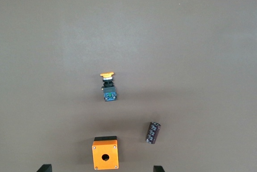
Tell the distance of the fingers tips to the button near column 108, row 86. About 34.6 cm
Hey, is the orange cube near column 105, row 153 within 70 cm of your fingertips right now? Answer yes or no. Yes
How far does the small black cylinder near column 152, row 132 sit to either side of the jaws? Right: 12.5 cm
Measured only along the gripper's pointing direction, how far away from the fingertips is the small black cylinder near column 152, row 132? About 34.9 cm
